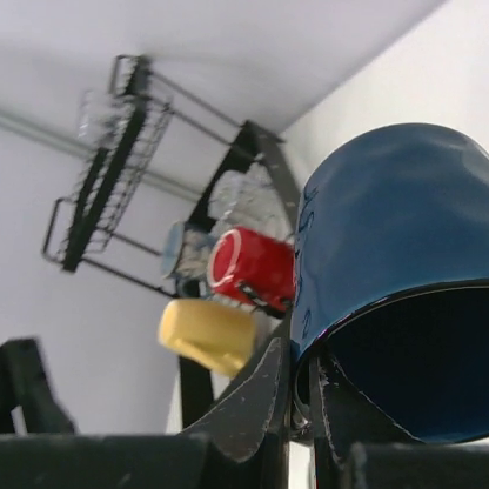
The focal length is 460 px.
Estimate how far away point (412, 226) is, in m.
0.114
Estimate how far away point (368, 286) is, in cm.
10.7
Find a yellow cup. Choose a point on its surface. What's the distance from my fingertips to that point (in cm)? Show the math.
Where the fingertips would meet: pixel (302, 348), depth ≈ 14.9 cm
Yellow cup: pixel (208, 336), depth ≈ 55.1 cm
Ahead = object depth − fingertip depth = 55.1 − 14.9 = 40.2 cm
Right of the fingertips ≈ -12.2 cm
Down from the fingertips ≈ 4.1 cm
Straight-line distance = √(ahead² + right² + down²) = √(40.2² + (-12.2)² + 4.1²) = 42.2 cm
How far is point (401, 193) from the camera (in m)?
0.124
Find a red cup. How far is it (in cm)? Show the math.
Location: (253, 268)
Edges: (243, 304), (265, 236)
Size in the image = √((265 − 243)² + (304 − 236)²) = 71 px
Actual size ≈ 8.1 cm
Distance = focal length × actual size ÷ size in the image = 460 × 8.1 ÷ 71 = 52.5 cm
